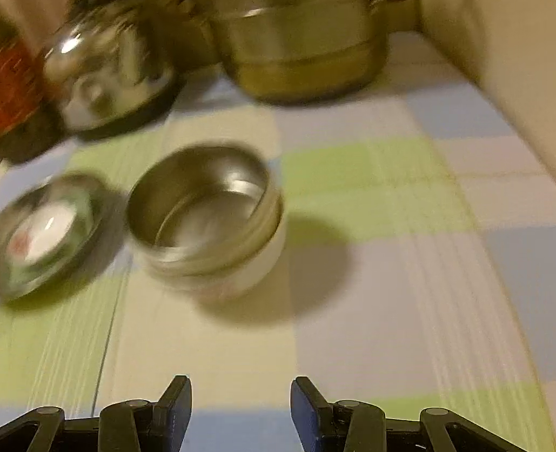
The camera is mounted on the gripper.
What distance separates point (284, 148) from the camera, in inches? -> 18.9
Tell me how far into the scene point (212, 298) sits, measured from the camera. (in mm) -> 294
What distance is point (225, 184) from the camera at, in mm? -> 349
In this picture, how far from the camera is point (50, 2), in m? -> 1.295
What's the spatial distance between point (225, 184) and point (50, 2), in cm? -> 157.4
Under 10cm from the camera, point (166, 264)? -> no
